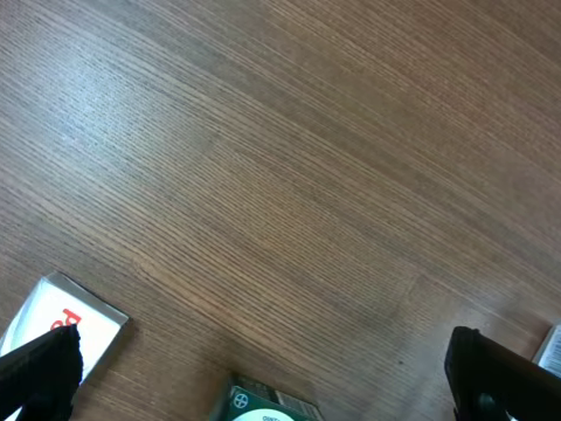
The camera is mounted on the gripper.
**Report the distance the green Zam-Buk box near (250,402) lies ahead of the fingertips along the gripper's heading. (in m) Return JSON.**
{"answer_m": 0.073}

**Which way, up or down in its own camera frame, should the end effector shift to point directly at the green Zam-Buk box? Return JSON.**
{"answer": "down"}

**Sideways distance, fingertips to the green Zam-Buk box? (in m) Return JSON. Use signs: + is right.**
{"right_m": -0.008}

